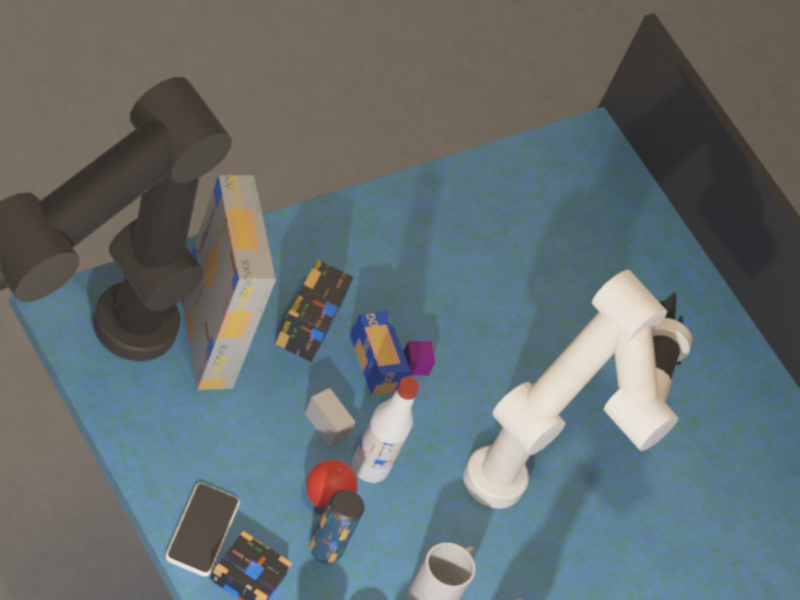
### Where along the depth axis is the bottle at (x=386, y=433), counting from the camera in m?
About 4.03 meters.

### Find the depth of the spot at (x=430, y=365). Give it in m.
About 4.26 meters.

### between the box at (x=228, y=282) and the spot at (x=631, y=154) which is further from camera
The spot at (x=631, y=154).

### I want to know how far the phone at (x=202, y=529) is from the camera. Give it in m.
About 4.00 meters.

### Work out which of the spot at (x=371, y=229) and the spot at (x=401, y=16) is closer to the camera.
The spot at (x=371, y=229).

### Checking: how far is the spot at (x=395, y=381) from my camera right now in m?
About 4.22 meters.

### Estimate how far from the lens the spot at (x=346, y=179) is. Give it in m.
About 5.28 meters.

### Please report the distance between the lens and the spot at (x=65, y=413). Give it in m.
About 4.81 meters.

